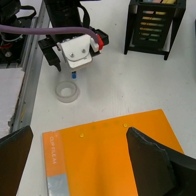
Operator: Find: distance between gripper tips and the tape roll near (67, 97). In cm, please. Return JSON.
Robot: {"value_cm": 24.8}
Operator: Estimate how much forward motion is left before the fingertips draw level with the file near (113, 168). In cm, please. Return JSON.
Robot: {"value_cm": 3.8}
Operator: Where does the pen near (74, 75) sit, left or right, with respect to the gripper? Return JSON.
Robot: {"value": "left"}
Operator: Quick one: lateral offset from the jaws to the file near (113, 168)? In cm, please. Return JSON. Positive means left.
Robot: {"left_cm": -5.4}
